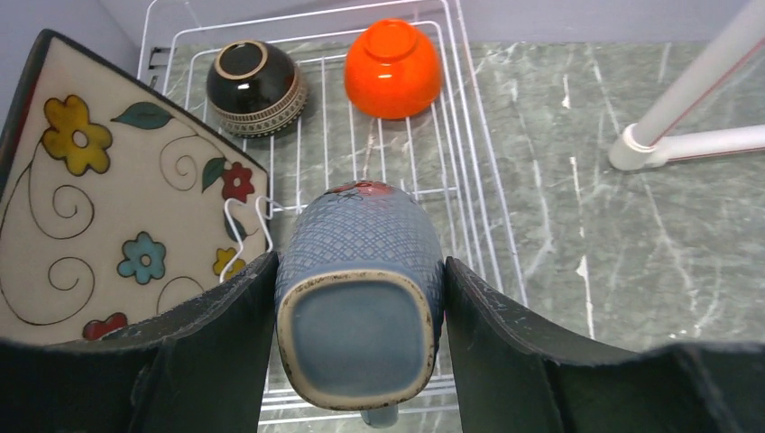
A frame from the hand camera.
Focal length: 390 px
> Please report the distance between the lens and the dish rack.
432 millimetres or so.
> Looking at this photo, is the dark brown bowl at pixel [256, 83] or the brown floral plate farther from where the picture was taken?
The dark brown bowl is the farther one.
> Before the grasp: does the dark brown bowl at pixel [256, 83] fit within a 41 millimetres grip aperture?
no
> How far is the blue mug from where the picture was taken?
The depth is 105 millimetres.
